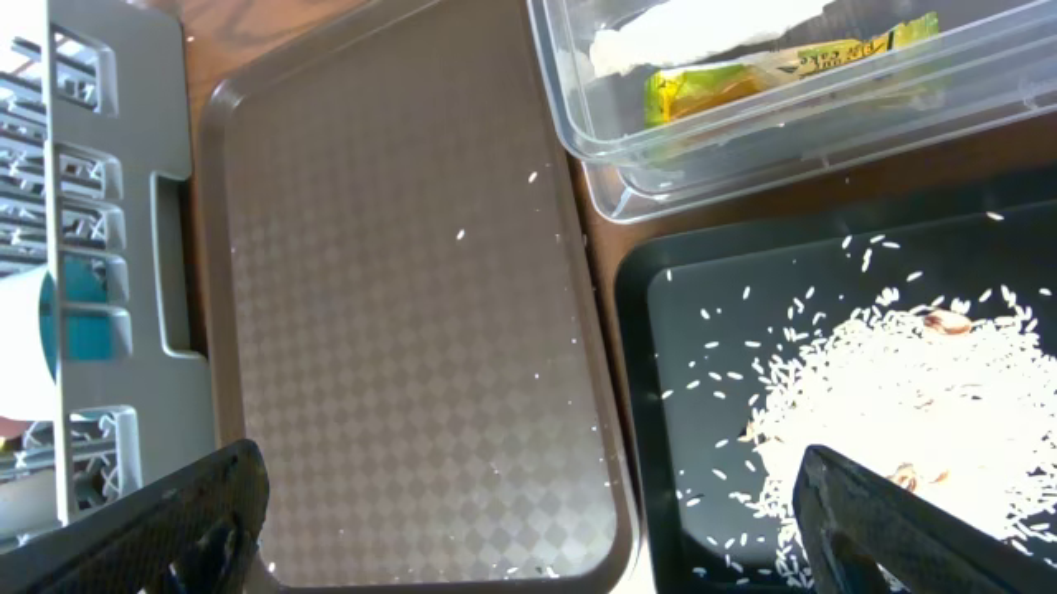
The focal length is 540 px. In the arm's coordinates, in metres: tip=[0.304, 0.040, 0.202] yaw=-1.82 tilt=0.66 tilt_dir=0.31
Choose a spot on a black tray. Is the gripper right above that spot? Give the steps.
Black tray: at (975, 253)
Going straight down, the gripper lands at: (675, 403)
Error right in the picture: about 0.135 m
Error up in the picture: about 0.071 m
Picture right, in the arm's axes = (cos(yaw), sin(yaw)) = (cos(-1.82), sin(-1.82)) = (-0.247, -0.969)
Picture up, in the arm's axes = (-sin(yaw), cos(yaw)) = (0.969, -0.247)
Move = error right * picture right + error up * picture up = 0.135 * (-0.247, -0.969) + 0.071 * (0.969, -0.247) = (0.035, -0.148) m
Target = tip + move = (0.304, 0.040) + (0.035, -0.148) = (0.339, -0.108) m
Length of the move = sqrt(0.035^2 + (-0.148)^2) = 0.152 m
Lined up (within 0.02 m)? 0.152 >= 0.02, so no
